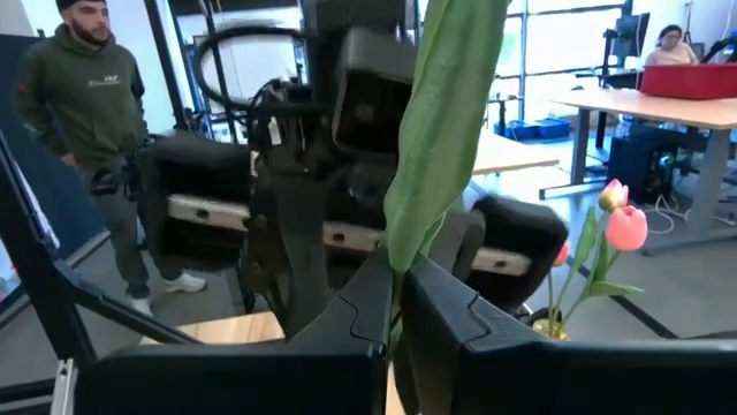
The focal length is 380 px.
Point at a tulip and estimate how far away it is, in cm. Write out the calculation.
Position in the image: (628, 220)
Opposite edges: (627, 206), (627, 250)
Size in pixels = 250 − 206 = 44 px
Real size ≈ 4.3 cm
Depth = focal length × real size / size in pixels = 380 × 4.3 / 44 = 37.1 cm
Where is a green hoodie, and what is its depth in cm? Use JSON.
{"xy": [81, 85], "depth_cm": 161.4}
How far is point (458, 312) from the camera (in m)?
0.068
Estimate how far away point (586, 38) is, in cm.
385.7
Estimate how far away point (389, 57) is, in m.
0.155
